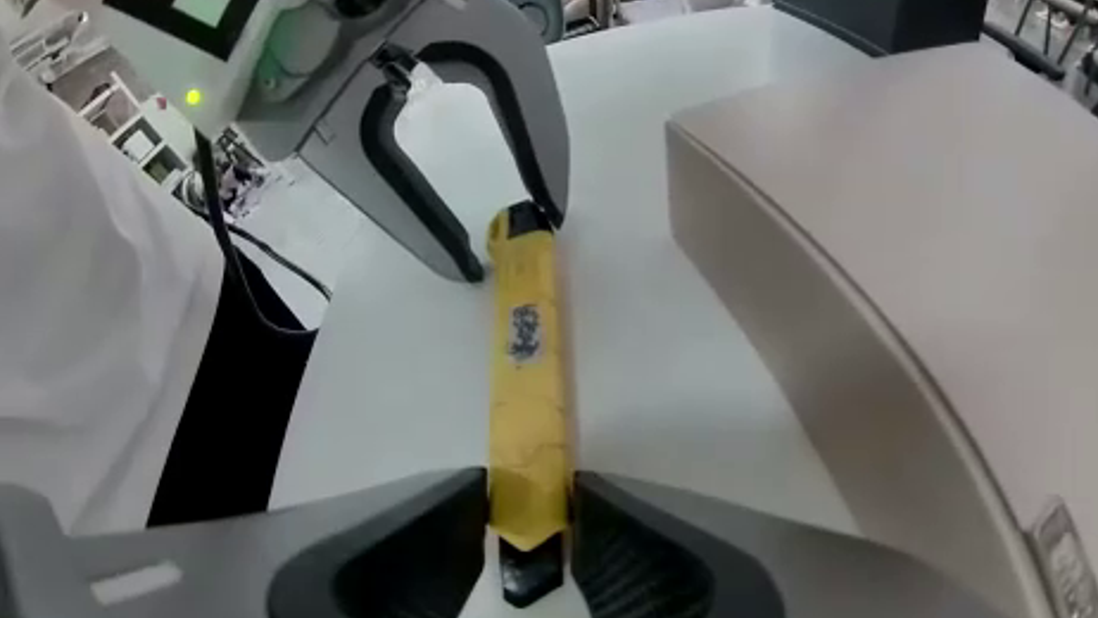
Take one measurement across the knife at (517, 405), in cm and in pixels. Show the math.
True span ≈ 2.7 cm
Endpoints: (490, 405), (569, 405)
Span in the image = 569 - 490 = 79 px
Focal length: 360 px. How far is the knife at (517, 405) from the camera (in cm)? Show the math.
Depth = focal length * true span / span in the image = 360 * 2.7 / 79 = 12.3 cm
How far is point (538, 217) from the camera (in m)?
0.166
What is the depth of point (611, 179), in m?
0.202
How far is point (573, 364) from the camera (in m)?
0.142
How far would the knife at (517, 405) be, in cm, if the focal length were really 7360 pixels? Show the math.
Depth = focal length * true span / span in the image = 7360 * 2.7 / 79 = 251.5 cm
